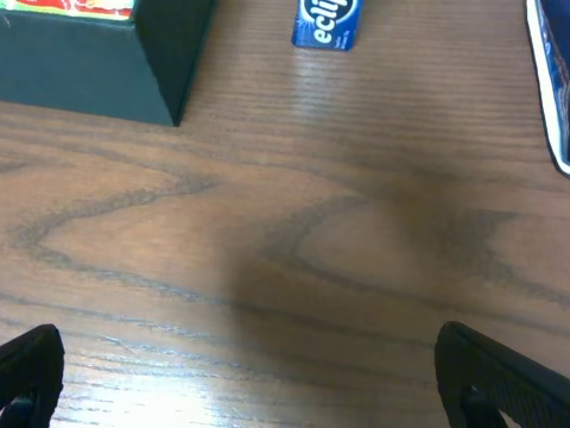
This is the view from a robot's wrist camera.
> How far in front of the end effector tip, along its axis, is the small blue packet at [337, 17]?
About 0.177 meters.
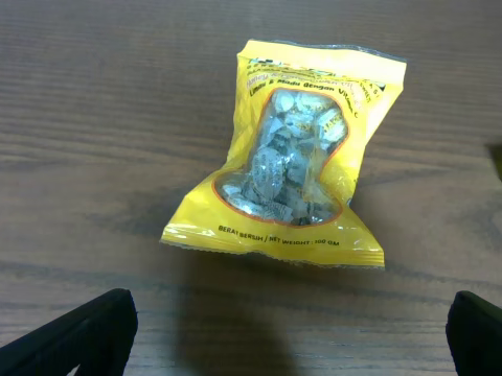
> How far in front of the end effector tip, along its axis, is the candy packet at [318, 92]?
About 0.118 meters.
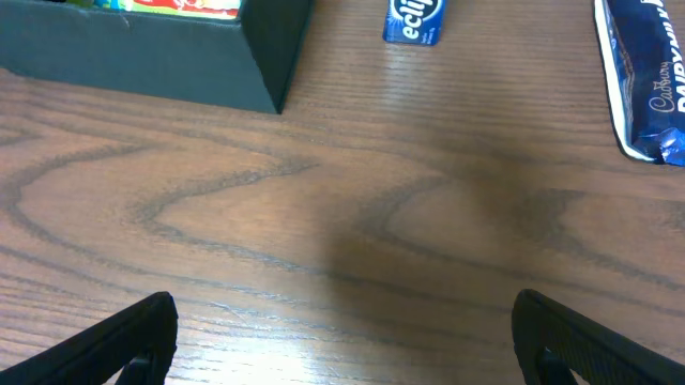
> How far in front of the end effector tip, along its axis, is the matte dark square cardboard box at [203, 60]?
About 0.130 meters.
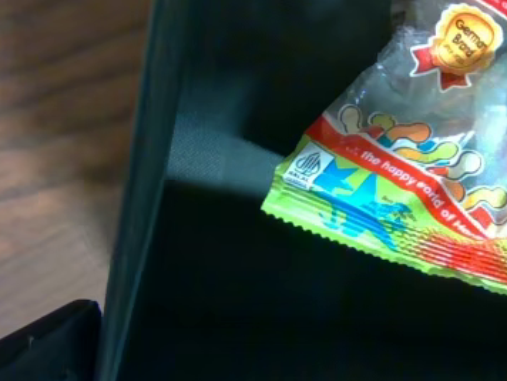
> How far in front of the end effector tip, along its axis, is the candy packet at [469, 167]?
About 0.064 meters.
